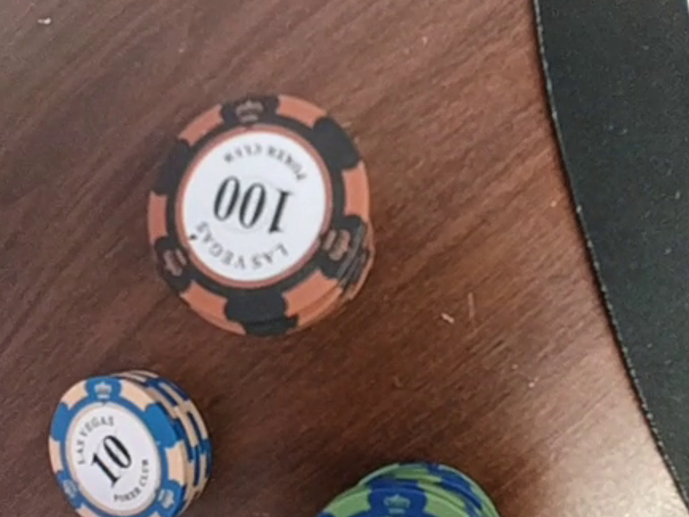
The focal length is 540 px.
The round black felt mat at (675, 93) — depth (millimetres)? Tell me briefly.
Measured from the camera, the round black felt mat at (675, 93) is 116 mm away.
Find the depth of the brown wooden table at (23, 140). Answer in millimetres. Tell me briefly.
The range from the camera to the brown wooden table at (23, 140) is 149 mm.
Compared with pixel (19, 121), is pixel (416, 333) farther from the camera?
No.
